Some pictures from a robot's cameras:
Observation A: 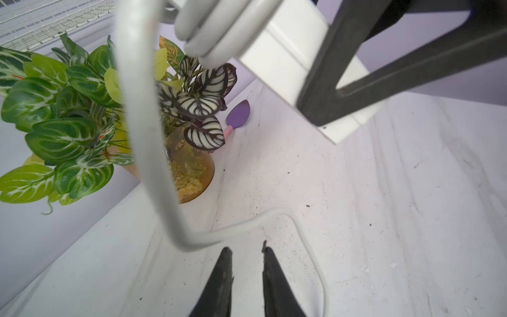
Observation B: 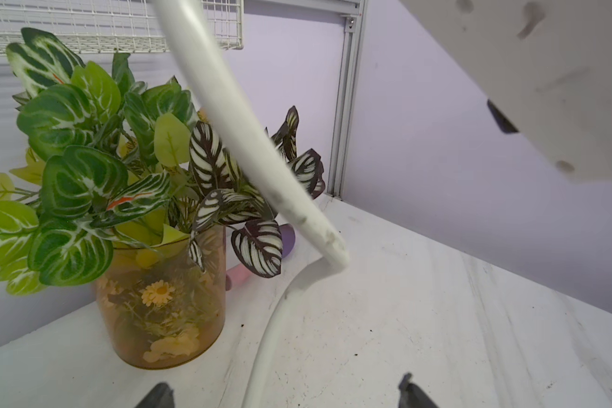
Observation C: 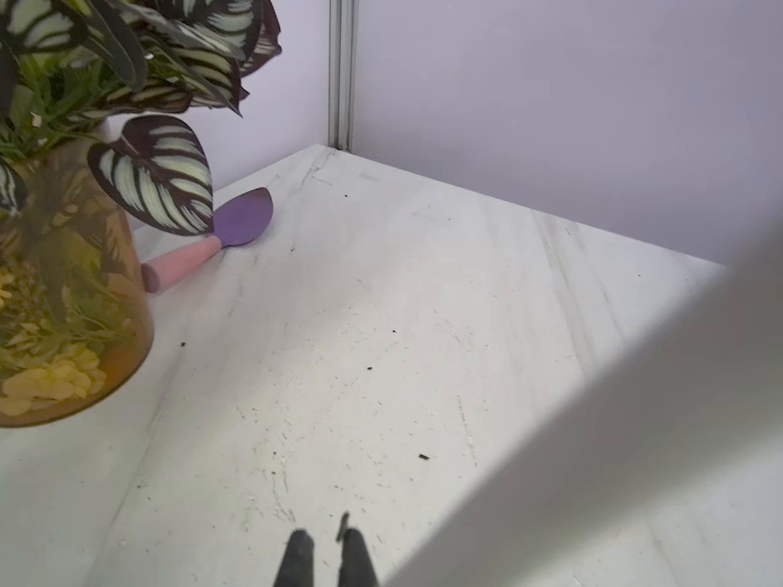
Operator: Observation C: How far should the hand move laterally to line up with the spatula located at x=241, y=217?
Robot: 101 mm to the left
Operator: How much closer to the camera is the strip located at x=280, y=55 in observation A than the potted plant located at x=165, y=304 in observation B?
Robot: 258 mm
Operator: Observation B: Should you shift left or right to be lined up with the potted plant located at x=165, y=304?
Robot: left
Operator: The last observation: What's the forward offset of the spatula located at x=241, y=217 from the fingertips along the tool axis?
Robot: approximately 420 mm
